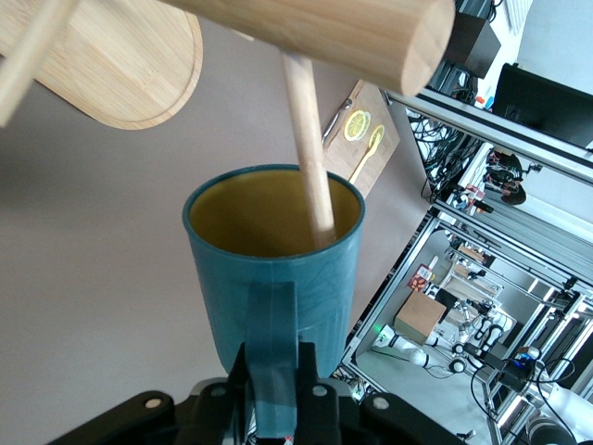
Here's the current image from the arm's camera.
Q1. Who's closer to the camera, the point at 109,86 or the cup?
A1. The cup.

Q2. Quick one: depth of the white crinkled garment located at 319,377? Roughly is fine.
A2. No white crinkled garment in view.

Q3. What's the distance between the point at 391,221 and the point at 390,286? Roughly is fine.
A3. 1149 millimetres.

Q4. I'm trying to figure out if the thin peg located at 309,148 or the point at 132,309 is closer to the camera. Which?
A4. The thin peg located at 309,148.

